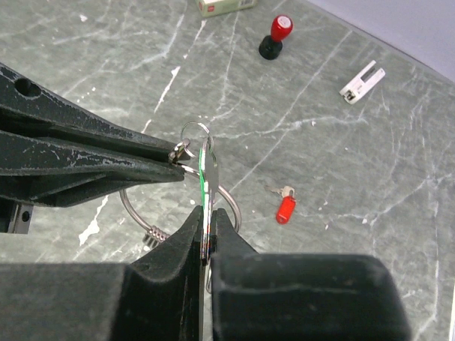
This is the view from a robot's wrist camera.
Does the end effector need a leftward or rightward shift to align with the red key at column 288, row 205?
Right

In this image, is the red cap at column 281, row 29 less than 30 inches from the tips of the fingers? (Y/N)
Y

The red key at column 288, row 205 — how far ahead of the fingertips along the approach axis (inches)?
Around 7.4 inches

